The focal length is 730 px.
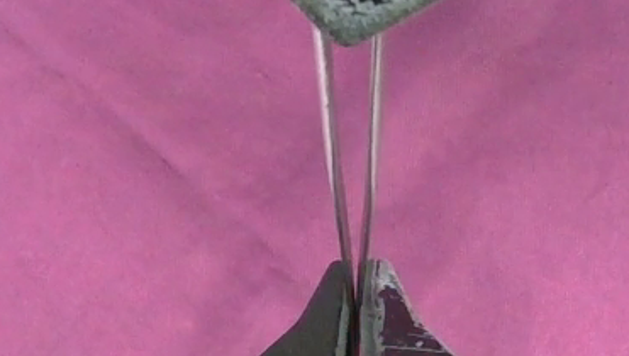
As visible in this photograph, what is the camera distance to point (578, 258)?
0.250m

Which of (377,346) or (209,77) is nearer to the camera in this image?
(377,346)

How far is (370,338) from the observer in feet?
0.330

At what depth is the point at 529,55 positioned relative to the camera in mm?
265

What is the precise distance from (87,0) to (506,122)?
0.173 m

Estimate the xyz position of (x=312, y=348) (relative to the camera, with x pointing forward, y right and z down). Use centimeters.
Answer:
(9.7, 0.0, 2.2)

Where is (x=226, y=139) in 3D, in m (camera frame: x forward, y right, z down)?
(0.280, -0.033, -0.014)

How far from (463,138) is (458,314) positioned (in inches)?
2.49

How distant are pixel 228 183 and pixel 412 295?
8.0cm

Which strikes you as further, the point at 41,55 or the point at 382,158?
the point at 41,55

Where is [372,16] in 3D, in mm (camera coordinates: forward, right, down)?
(71, 6, -16)

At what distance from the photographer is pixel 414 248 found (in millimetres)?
260

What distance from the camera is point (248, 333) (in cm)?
26.6

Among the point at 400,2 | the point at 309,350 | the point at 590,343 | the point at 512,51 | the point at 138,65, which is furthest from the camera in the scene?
the point at 138,65

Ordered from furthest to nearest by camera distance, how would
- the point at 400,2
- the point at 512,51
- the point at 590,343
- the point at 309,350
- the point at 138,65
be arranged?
the point at 138,65 > the point at 512,51 > the point at 590,343 > the point at 309,350 > the point at 400,2

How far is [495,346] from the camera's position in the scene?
250 mm

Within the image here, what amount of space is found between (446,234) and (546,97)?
0.062 m

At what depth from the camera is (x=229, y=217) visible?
274 mm

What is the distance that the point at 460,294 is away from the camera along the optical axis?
10.03 inches

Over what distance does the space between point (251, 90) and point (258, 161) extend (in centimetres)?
2.8

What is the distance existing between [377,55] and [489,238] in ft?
0.255

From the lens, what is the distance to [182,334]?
0.885 ft

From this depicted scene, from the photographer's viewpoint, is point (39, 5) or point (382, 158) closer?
point (382, 158)
